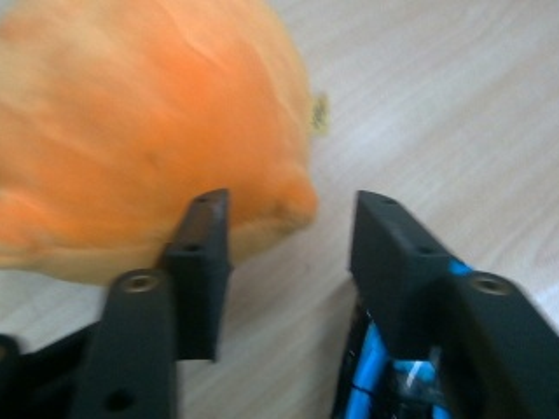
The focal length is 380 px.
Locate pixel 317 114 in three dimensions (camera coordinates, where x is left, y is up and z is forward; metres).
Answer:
(-0.021, 0.053, 0.214)

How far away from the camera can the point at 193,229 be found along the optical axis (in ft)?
0.285

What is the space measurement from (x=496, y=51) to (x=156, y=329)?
0.252 meters

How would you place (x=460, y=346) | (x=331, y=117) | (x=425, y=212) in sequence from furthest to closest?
(x=331, y=117)
(x=425, y=212)
(x=460, y=346)

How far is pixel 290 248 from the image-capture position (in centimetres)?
18.2

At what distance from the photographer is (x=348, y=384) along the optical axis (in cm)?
14.0

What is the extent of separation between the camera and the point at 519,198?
0.191 m

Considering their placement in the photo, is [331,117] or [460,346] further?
[331,117]

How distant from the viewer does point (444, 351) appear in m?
0.072

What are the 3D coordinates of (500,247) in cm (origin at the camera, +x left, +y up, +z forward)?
(-10.2, -1.7, 18.1)

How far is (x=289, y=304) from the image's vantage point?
17.2cm

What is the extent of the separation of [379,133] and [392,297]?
0.473 ft

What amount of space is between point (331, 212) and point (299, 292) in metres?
0.043

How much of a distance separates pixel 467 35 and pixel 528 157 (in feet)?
0.288

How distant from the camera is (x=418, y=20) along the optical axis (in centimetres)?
24.2

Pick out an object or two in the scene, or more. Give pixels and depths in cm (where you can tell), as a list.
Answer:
- orange plush toy (140,138)
- blue toy car (371,370): 13.7 cm

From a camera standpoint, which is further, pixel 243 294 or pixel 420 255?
pixel 243 294

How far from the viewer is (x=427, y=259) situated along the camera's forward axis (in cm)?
7.4
